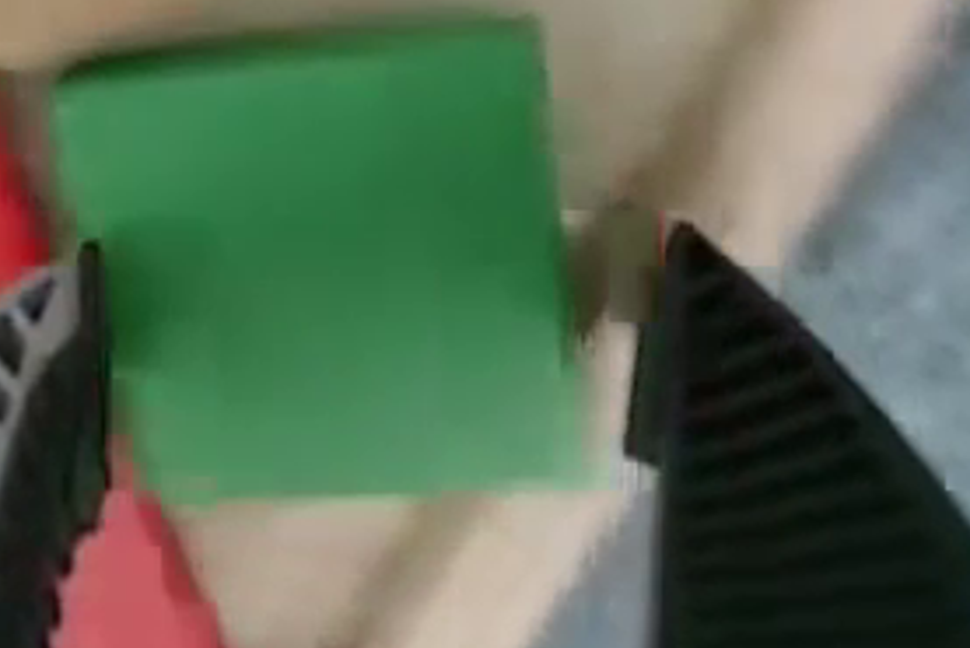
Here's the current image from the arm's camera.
Does the green square measure over 0.07 m across?
(1) Yes (2) No
-> 2
Does the green square have to move left or right to be centred horizontally in the picture?
(1) left (2) right
-> 2
